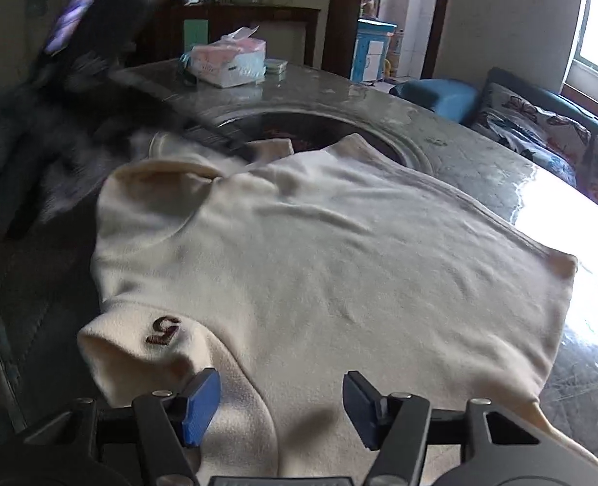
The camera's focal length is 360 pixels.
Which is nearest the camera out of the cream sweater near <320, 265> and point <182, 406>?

Point <182, 406>.

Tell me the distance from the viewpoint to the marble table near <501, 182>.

Roughly 41.3 cm.

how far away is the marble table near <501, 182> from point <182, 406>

Roughly 45.6 cm.

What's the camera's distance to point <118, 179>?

Roughly 26.5 cm.

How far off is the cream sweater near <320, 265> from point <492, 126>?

Roughly 167.7 cm.

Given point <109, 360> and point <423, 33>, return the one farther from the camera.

Point <423, 33>.

